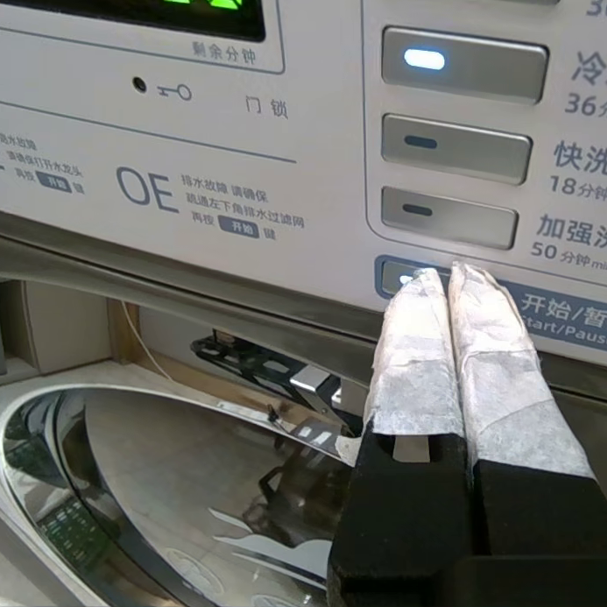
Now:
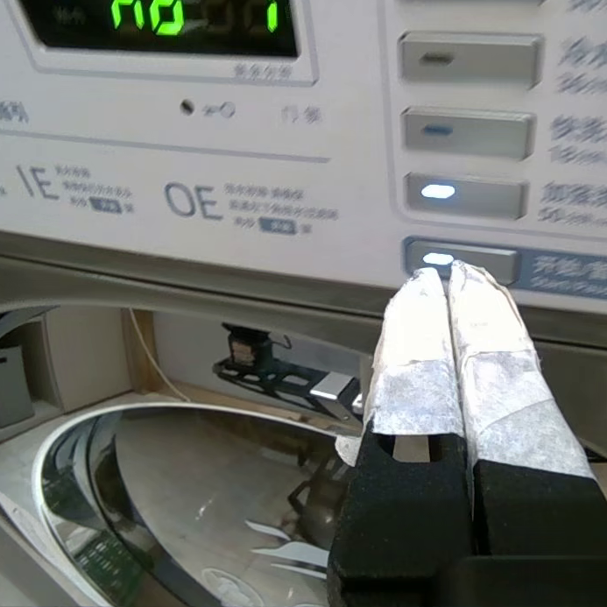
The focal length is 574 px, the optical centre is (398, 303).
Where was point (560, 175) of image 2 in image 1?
[559, 208]
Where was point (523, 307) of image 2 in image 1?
hidden
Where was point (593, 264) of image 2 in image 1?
[586, 310]
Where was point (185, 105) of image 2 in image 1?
[137, 82]
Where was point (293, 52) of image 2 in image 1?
[259, 34]
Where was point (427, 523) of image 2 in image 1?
on the gripper
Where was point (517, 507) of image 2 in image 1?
on the gripper
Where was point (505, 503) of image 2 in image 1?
on the gripper
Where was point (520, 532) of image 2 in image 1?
on the gripper
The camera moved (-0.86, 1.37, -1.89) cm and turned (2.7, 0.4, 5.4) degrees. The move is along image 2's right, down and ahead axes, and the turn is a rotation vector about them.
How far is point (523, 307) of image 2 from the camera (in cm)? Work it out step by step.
Match in image 1: hidden, so can't triangulate
Depth by eye ≈ 14.8 cm
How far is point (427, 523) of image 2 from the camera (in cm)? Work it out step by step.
Match in image 1: it moves with the camera, so can't triangulate
Depth by eye ≈ 7.4 cm
